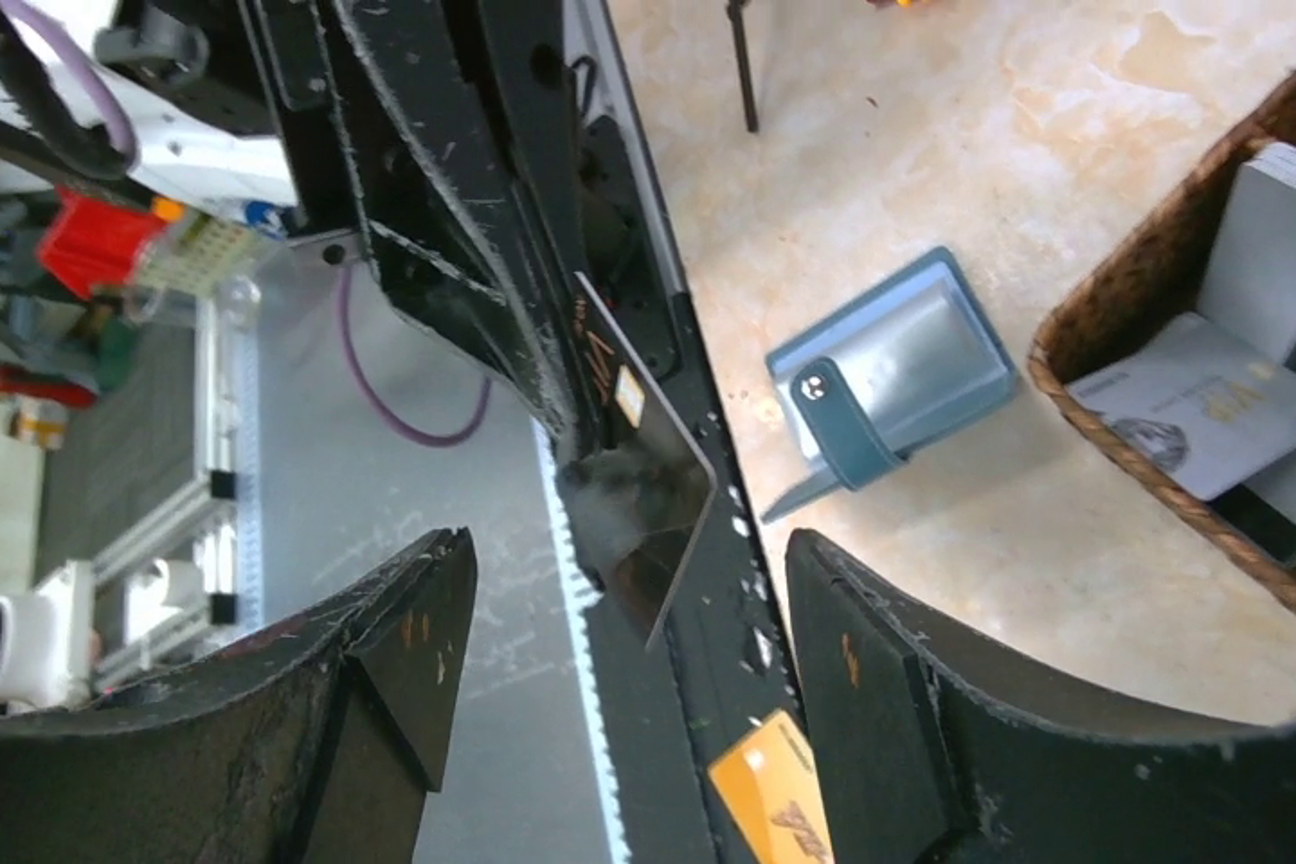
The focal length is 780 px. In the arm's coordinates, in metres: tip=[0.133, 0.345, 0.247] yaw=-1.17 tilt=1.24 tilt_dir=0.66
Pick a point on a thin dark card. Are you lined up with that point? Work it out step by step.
Thin dark card: at (636, 490)
Where the gripper would land, going straight down: (666, 553)
Error right in the picture ≈ -0.006 m
Error up in the picture ≈ 0.013 m
Picture right, in the arm's axes = (cos(yaw), sin(yaw)) = (cos(-1.17), sin(-1.17)) = (0.390, -0.921)
Picture up, in the arm's axes = (-sin(yaw), cos(yaw)) = (0.921, 0.390)
Move = error right × picture right + error up × picture up = -0.006 × (0.390, -0.921) + 0.013 × (0.921, 0.390) = (0.010, 0.011) m
Target = tip + move = (0.133, 0.345) + (0.010, 0.011) = (0.143, 0.356) m
Length of the move = √(0.010² + 0.011²) = 0.015 m
Lined up (within 0.02 m)? 0.015 < 0.02, so yes
